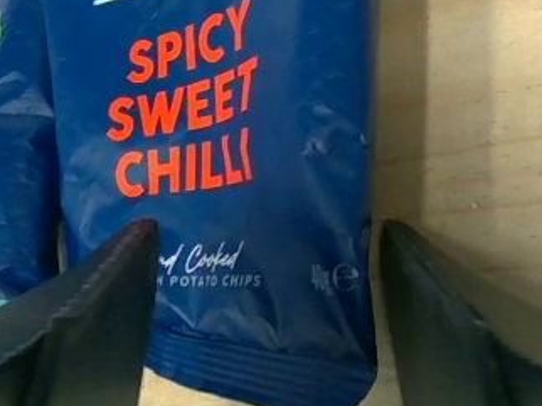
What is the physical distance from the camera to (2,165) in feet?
0.71

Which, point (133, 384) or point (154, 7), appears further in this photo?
point (154, 7)

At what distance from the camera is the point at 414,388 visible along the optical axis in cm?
11.9

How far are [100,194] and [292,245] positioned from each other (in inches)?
2.94

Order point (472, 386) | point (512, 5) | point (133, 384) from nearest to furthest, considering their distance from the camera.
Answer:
point (472, 386), point (133, 384), point (512, 5)

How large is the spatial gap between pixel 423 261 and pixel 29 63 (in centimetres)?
16.6

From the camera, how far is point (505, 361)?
75 mm

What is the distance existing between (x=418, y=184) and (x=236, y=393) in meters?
0.06

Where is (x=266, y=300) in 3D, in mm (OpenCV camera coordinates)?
(-1, 21, 146)

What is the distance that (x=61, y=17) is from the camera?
0.21 m

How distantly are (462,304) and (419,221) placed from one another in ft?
0.19

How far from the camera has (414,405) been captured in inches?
4.69

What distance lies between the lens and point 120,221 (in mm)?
185

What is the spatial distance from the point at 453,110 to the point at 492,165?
1.8cm

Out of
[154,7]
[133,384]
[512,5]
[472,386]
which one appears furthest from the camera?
[154,7]

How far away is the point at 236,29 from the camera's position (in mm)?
159

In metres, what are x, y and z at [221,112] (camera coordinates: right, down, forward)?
(-0.012, -0.023, 0.162)

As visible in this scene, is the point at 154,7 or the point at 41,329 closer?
the point at 41,329

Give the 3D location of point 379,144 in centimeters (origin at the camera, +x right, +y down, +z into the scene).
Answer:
(2.7, -1.5, 16.6)

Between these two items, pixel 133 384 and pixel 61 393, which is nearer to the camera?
pixel 61 393

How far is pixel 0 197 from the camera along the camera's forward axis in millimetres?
214

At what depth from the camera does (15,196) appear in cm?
21.4
